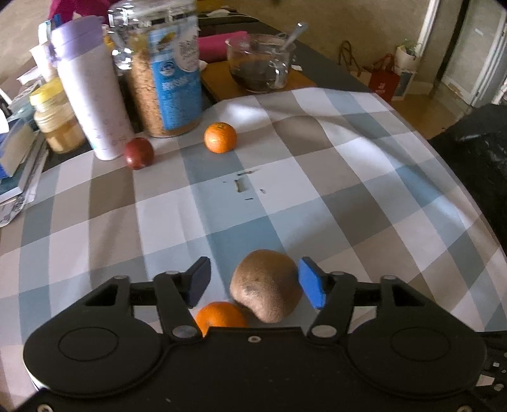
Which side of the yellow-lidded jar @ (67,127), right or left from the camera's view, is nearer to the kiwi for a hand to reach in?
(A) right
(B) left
(A)
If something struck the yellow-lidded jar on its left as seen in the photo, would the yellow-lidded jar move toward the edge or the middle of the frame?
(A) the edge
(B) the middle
(B)
